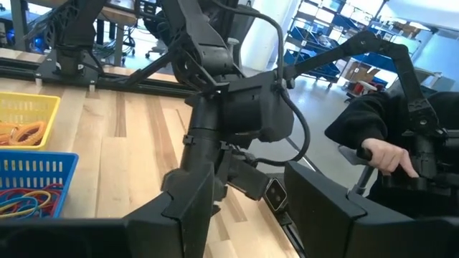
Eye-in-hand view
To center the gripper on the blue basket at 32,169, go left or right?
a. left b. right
a.
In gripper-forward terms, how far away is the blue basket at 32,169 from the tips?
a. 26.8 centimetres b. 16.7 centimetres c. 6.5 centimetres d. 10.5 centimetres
b.
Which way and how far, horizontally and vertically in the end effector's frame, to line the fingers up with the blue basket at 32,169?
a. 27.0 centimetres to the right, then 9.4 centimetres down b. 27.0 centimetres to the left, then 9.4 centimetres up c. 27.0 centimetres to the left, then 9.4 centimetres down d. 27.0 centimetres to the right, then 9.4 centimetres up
c.
